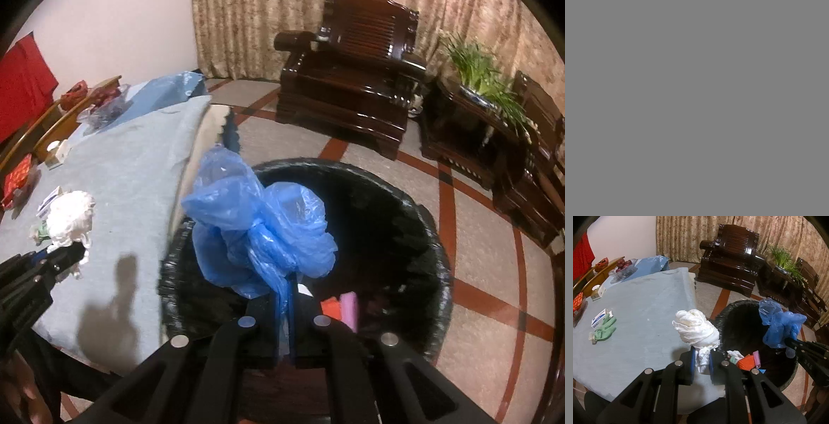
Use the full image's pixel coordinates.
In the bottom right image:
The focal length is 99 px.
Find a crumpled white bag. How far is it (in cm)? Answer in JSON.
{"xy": [696, 327], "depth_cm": 10.1}
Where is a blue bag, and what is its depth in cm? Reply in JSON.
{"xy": [779, 324], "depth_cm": 13.6}
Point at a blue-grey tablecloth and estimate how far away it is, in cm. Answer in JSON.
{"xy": [640, 305], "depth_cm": 32.9}
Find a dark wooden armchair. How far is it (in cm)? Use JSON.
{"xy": [733, 257], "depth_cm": 136.6}
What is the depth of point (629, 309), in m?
0.315
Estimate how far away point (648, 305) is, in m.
0.331
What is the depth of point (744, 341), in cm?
44.9
